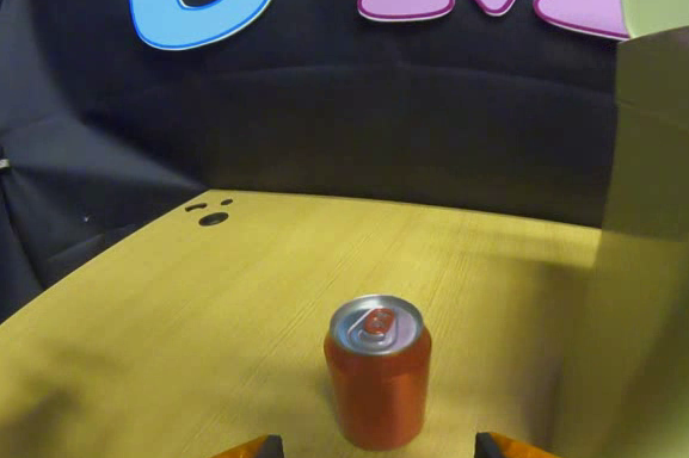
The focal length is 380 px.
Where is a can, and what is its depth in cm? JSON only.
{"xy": [380, 338], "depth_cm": 20.4}
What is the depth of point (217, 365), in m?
0.34
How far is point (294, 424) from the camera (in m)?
0.28
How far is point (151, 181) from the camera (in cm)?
71.5
